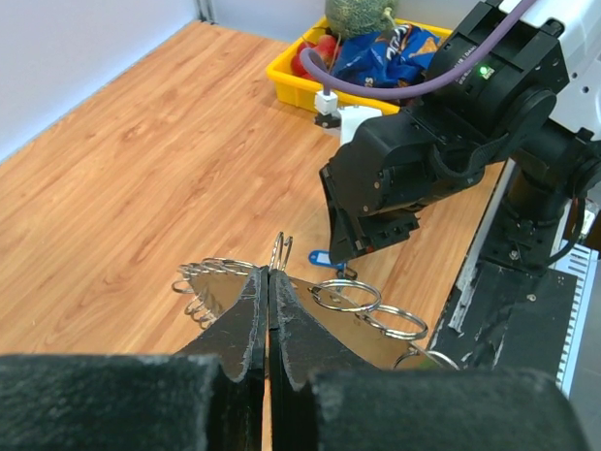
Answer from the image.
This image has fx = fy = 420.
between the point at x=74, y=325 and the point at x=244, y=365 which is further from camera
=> point at x=74, y=325
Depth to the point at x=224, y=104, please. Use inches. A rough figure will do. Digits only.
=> 29
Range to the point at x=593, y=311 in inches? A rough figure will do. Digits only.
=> 18
